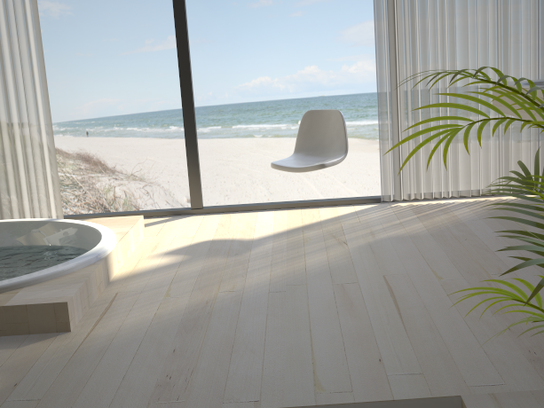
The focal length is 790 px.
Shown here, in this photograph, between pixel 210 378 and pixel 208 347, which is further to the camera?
pixel 208 347

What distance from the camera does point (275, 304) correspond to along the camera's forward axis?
3.32 metres

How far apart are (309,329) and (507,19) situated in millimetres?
2858

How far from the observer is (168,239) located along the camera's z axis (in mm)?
4655

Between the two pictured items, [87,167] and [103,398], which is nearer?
[103,398]

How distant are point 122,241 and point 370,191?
11709mm

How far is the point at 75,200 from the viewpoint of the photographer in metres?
15.0

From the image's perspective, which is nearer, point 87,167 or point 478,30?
point 478,30

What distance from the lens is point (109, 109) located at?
15.0 m

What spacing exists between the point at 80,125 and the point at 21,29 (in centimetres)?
1006

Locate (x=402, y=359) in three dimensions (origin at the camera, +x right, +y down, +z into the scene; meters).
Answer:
(0.44, 0.53, 2.64)

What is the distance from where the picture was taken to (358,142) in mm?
15406

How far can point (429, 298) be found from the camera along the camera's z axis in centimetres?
325

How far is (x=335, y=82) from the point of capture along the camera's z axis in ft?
50.0

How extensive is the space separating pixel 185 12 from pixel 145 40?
33.5 feet

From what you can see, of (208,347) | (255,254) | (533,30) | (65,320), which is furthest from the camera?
(533,30)

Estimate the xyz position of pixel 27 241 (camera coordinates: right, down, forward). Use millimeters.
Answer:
(-1418, 220, 4667)

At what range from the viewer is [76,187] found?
49.2 feet

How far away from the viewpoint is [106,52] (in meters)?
14.8

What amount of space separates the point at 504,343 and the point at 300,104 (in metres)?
12.9

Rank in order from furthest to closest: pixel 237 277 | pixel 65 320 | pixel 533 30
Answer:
1. pixel 533 30
2. pixel 237 277
3. pixel 65 320

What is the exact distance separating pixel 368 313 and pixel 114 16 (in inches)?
499

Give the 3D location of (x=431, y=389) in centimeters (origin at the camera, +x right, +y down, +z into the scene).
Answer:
(49, 57, 240)
